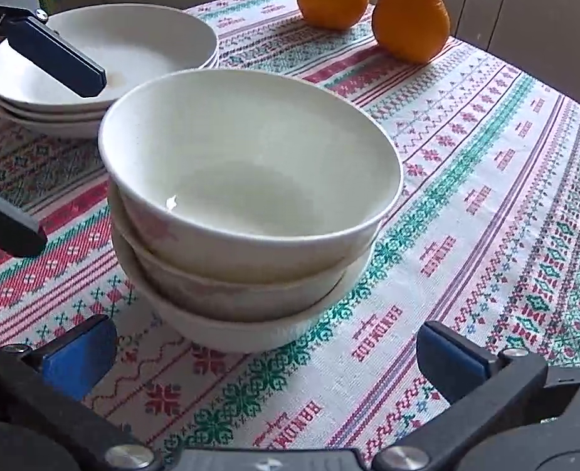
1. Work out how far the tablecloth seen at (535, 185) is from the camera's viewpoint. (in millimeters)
about 335 millimeters
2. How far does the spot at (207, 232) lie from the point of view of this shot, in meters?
about 0.128 meters
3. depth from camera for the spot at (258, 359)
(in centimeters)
about 21.0 centimeters
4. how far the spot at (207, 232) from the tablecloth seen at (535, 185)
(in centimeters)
about 30.4 centimeters
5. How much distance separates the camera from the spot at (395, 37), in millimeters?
about 425 millimeters
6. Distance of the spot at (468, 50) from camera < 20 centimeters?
no
